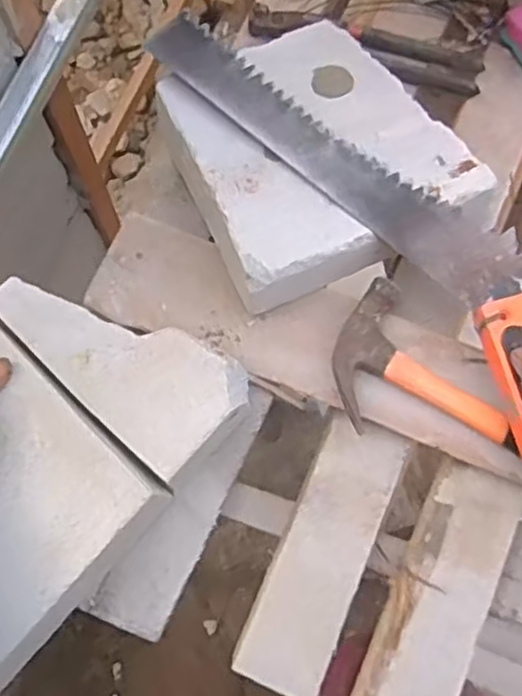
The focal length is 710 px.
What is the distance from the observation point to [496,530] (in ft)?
1.898

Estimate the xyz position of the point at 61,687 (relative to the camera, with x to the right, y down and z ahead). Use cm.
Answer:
(-37.7, 63.8, 136.6)

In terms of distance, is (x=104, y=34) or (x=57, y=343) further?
(x=104, y=34)

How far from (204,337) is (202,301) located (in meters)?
0.032

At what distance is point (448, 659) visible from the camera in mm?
549

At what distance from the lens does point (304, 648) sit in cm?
55.4

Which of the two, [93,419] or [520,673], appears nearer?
[93,419]

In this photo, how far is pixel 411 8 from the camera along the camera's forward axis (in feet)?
2.216

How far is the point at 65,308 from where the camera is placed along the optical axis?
540mm

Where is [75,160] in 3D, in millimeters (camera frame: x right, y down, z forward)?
(-275, -278, 1038)

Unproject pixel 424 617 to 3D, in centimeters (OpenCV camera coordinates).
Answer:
(12.5, 20.5, 55.3)

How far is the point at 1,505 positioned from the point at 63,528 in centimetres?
4.9

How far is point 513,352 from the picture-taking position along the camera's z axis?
1.690 feet

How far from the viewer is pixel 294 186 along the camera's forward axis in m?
0.545

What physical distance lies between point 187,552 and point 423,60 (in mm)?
492

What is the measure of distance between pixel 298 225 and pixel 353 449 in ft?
0.624

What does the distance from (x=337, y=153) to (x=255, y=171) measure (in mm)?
65

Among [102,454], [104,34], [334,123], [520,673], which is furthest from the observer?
[104,34]

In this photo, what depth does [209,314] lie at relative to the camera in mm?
597

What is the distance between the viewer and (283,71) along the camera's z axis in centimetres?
57.7

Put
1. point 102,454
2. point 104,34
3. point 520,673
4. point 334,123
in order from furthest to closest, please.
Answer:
1. point 104,34
2. point 520,673
3. point 334,123
4. point 102,454

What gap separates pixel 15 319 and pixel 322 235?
0.798 ft

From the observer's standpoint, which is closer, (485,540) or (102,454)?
(102,454)
